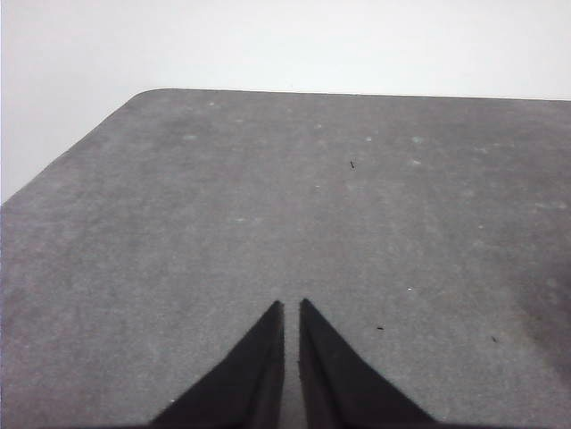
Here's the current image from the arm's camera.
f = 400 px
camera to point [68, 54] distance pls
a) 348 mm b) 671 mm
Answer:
b)
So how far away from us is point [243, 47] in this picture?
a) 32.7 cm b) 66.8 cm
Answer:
b)
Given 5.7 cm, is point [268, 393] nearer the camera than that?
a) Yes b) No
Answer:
b)
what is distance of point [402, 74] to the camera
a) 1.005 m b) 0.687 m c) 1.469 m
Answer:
b)
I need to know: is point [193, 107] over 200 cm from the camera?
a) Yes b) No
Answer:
b)
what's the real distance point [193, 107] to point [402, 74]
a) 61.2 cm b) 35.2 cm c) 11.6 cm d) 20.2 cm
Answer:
b)
